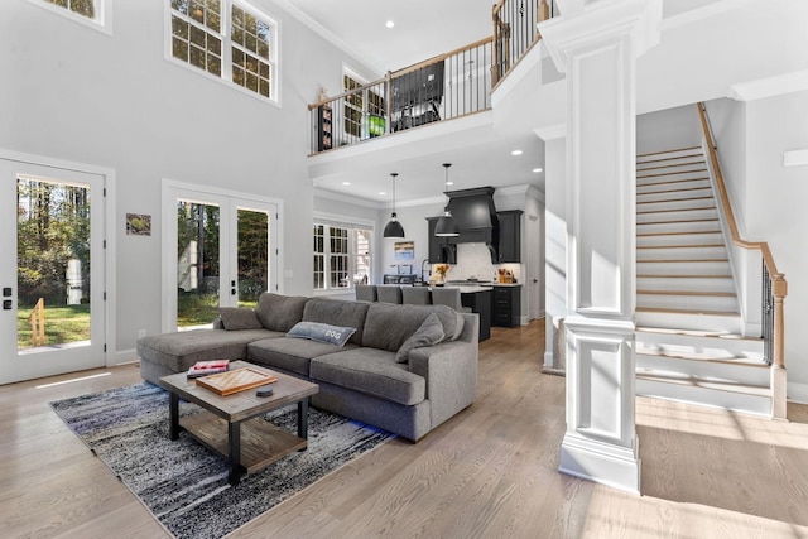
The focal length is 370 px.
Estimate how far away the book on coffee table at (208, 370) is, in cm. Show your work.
Opposite edges: (186, 372), (229, 362)
Actual size ≈ 31.6 cm
Size in pixels = sqrt((229 - 186)^2 + (372 - 362)^2) = 44 px
Depth = focal length * actual size / size in pixels = 370 * 31.6 / 44 = 265.7 cm
